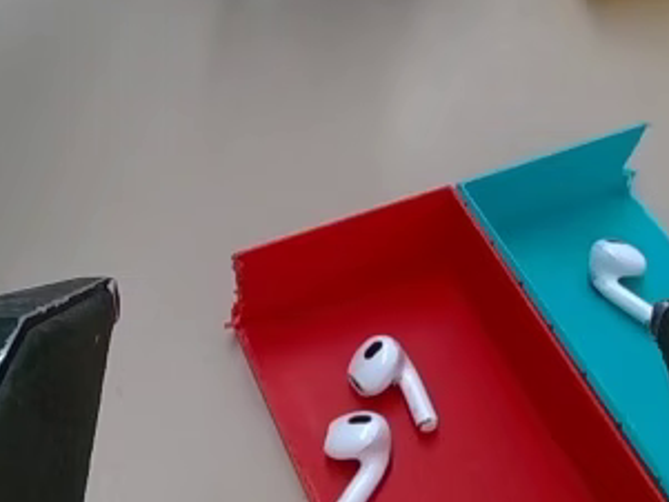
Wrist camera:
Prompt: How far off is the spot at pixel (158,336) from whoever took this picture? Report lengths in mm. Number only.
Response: 274

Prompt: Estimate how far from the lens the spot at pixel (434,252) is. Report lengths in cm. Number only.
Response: 28.8

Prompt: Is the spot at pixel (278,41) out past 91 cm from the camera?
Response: No

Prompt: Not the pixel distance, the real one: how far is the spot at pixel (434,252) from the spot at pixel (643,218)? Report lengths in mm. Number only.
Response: 78

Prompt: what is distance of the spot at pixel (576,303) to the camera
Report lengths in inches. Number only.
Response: 11.2

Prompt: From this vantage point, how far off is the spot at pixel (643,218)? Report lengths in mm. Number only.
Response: 306

